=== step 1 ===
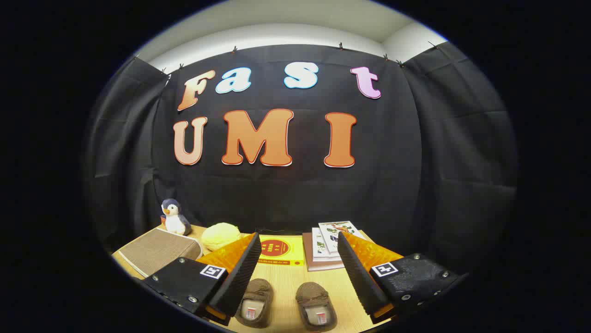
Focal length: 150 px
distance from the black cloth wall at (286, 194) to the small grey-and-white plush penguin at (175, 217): 59 cm
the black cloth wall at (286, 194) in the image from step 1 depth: 74 cm
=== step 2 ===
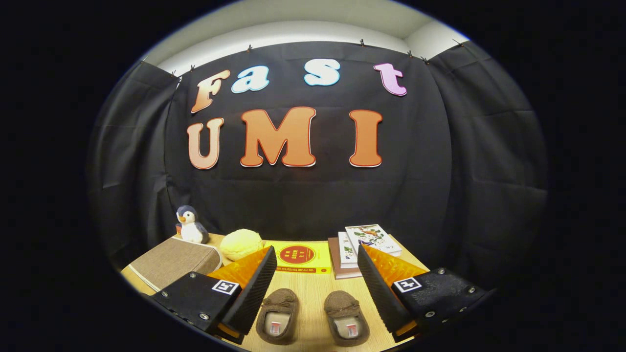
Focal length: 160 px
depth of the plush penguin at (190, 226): 52 cm
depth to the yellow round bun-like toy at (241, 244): 47 cm
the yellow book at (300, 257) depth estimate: 50 cm
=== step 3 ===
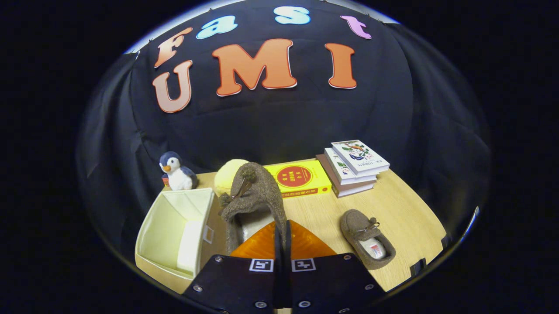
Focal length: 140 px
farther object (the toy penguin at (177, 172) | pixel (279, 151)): pixel (279, 151)
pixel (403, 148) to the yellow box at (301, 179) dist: 81 cm
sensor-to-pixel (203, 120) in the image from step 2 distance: 68 cm
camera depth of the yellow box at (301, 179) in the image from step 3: 52 cm
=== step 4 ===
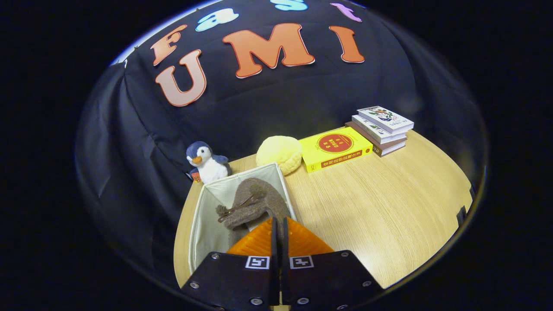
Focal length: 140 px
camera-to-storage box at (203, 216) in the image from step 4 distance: 25 cm
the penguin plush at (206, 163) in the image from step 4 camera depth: 49 cm
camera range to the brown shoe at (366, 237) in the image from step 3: 24 cm
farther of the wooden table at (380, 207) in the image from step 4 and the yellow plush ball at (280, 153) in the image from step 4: the yellow plush ball
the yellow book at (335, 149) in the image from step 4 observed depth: 48 cm
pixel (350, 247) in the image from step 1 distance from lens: 10 cm
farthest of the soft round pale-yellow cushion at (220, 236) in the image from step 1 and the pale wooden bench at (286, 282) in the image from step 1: the soft round pale-yellow cushion
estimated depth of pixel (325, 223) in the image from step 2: 76 cm
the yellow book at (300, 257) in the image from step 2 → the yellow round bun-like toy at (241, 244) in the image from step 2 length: 21 cm
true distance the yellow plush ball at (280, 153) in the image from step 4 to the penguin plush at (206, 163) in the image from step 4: 29 cm
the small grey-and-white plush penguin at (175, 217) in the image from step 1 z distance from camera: 50 cm
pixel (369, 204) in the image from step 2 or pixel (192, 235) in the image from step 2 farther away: pixel (369, 204) in the image from step 2
